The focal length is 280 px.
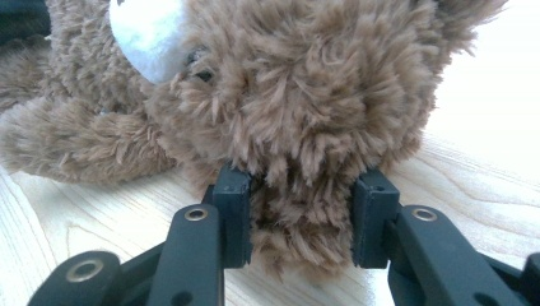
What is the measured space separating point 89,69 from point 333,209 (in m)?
0.164

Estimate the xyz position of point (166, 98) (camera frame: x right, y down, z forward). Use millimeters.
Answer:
(-33, -17, 89)

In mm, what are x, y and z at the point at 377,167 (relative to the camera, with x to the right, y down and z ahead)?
(32, 4, 83)

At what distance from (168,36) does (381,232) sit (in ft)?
0.274

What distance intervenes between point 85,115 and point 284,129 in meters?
0.144

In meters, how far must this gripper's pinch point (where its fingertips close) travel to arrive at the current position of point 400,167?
0.066

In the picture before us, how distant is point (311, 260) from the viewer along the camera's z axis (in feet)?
0.263

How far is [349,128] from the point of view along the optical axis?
0.250 feet

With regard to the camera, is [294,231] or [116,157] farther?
[116,157]

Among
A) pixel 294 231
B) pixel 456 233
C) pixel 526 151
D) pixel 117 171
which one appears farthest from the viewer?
pixel 117 171

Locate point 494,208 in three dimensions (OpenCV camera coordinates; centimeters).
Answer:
(9.8, 2.4, 11.9)

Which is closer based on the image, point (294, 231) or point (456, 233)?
point (456, 233)

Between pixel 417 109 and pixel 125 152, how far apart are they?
0.478 feet

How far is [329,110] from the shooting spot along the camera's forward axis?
7.3 centimetres

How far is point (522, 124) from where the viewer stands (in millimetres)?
145

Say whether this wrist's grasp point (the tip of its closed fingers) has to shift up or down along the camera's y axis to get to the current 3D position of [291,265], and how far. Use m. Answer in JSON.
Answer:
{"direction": "down", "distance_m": 0.029}

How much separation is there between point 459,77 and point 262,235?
17.4cm

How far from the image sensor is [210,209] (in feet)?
0.229

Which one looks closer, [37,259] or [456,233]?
[456,233]

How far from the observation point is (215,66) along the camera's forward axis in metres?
0.080

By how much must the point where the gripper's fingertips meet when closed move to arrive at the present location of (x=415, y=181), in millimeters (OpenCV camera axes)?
(63, 8, 23)

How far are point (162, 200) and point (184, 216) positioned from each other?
10.4cm

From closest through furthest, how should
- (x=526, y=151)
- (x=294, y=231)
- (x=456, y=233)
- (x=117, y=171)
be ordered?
(x=456, y=233), (x=294, y=231), (x=526, y=151), (x=117, y=171)

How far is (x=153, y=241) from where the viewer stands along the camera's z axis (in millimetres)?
143

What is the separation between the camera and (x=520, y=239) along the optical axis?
109 millimetres

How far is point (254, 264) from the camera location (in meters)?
0.115

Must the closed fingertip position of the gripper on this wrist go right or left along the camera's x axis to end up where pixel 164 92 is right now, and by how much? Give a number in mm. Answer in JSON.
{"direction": "left", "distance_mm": 43}
